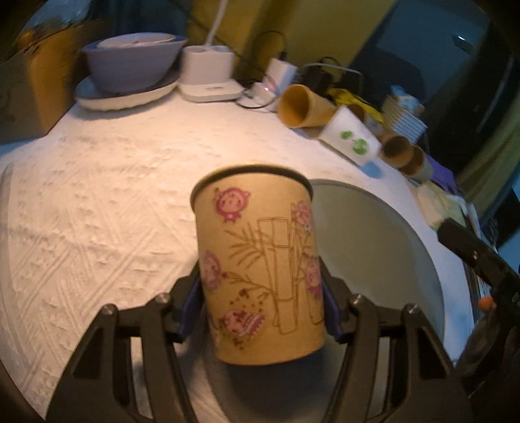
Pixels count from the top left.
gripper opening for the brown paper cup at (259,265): 52 mm
